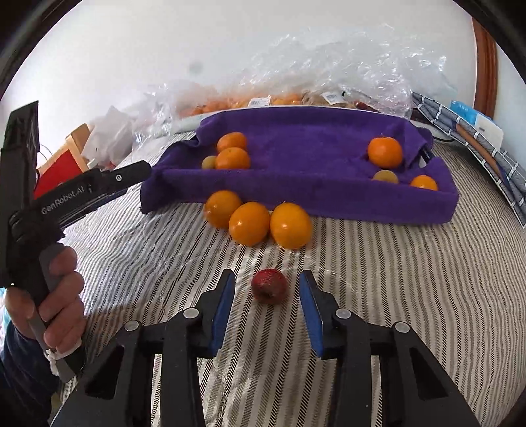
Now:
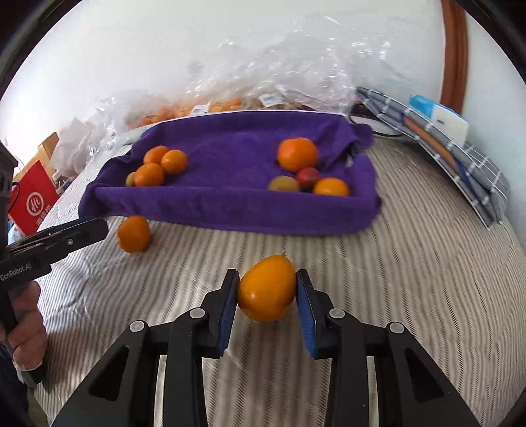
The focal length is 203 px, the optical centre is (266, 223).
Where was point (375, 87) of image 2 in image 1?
[428, 94]
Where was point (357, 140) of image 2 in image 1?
[426, 143]
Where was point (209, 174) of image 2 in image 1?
[298, 164]
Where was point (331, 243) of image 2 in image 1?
[426, 232]
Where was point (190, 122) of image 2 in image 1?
[256, 113]
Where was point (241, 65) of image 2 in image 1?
[297, 61]
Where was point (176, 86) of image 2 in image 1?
[227, 78]
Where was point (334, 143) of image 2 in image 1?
[405, 144]
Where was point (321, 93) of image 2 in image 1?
[379, 95]
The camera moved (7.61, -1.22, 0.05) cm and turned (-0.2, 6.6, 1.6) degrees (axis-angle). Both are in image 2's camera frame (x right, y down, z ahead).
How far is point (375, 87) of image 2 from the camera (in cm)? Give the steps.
In image 1: (428, 94)
Lens distortion: too large to triangulate
Estimated depth ≈ 24.6 cm
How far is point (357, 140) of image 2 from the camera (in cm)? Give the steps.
In image 1: (426, 143)
Lens distortion: too large to triangulate
Estimated depth ≈ 21.1 cm
